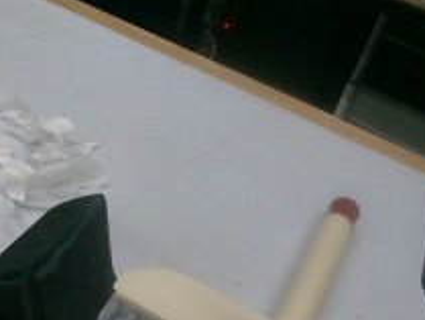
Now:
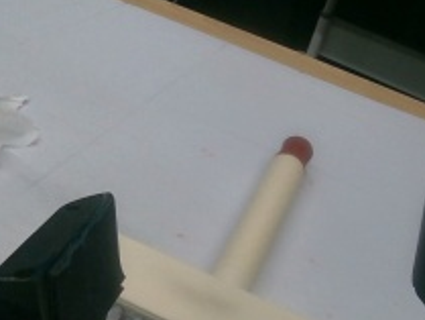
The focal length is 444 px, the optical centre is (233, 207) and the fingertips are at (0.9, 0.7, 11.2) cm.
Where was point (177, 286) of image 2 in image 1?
out of view
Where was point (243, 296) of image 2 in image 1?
out of view
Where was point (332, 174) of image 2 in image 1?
[378, 235]
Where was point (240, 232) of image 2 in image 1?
[296, 284]
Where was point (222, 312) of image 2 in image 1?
out of view
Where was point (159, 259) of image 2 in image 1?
[224, 303]
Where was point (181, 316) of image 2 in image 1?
out of view
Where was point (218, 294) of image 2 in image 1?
out of view
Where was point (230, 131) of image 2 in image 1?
[281, 188]
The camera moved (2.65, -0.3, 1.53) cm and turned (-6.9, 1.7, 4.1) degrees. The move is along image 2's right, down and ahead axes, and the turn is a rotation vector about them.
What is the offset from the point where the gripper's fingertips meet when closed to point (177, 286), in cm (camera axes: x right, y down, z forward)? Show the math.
Match in image 1: out of view, so can't triangulate
Estimated depth ≈ 20.0 cm
Right of the camera = (x − centre x) × depth ÷ focal length = (177 − 233) × 20.0 ÷ 444 = -2.5 cm
Down from the camera = (y − centre y) × depth ÷ focal length = (286 − 207) × 20.0 ÷ 444 = 3.6 cm
From the fingertips = (right, down, depth) − fingertips = (-2.5, 3.6, 20.0) − (0.9, 0.7, 11.2) = (-3.4, 2.9, 8.8) cm
Between the fingers? no
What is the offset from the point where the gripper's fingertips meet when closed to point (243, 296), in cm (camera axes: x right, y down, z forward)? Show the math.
Match in image 1: out of view, so can't triangulate
Estimated depth ≈ 20.5 cm
Right of the camera = (x − centre x) × depth ÷ focal length = (243 − 233) × 20.5 ÷ 444 = 0.5 cm
Down from the camera = (y − centre y) × depth ÷ focal length = (296 − 207) × 20.5 ÷ 444 = 4.1 cm
From the fingertips = (right, down, depth) − fingertips = (0.5, 4.1, 20.5) − (0.9, 0.7, 11.2) = (-0.4, 3.4, 9.3) cm
Between the fingers? no
